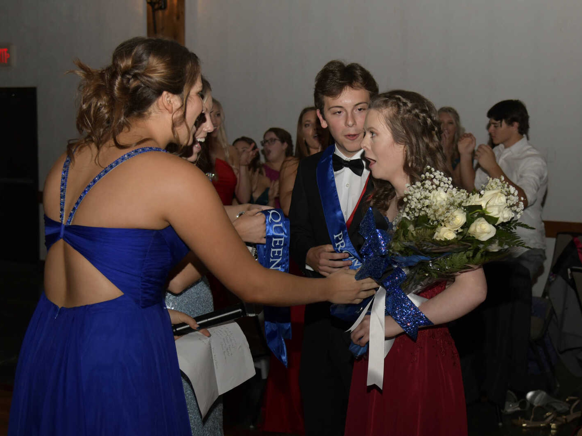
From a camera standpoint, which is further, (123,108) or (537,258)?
(537,258)

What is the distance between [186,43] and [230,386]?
594cm

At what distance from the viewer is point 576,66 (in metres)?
5.34

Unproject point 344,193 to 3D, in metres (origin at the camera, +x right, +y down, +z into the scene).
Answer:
(0.22, -0.10, 2.52)

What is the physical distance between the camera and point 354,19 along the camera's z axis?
6147 mm

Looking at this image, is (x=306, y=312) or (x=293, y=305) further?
(x=306, y=312)

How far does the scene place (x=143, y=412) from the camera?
1.49 m

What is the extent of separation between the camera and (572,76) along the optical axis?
5.36 meters

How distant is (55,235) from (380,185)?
1.17 m

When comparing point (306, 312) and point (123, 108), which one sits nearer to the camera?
point (123, 108)

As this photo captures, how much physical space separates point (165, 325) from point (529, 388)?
3.40m

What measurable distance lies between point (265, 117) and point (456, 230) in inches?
212

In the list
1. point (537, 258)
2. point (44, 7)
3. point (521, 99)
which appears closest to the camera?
point (537, 258)

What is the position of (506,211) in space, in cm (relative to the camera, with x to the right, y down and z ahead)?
(54, -2, 156)

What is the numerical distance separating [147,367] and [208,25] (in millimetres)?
6114

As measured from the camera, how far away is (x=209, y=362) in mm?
1870

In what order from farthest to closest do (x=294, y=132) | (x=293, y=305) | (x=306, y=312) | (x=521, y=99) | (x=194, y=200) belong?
(x=294, y=132), (x=521, y=99), (x=306, y=312), (x=293, y=305), (x=194, y=200)

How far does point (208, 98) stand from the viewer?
1.92 meters

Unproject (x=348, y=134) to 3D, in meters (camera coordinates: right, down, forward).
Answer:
(0.23, -0.33, 2.45)

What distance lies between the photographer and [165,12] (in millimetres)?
7155

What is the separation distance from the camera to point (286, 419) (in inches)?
137

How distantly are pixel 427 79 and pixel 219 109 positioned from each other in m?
2.38

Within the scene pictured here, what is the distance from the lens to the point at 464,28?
566cm
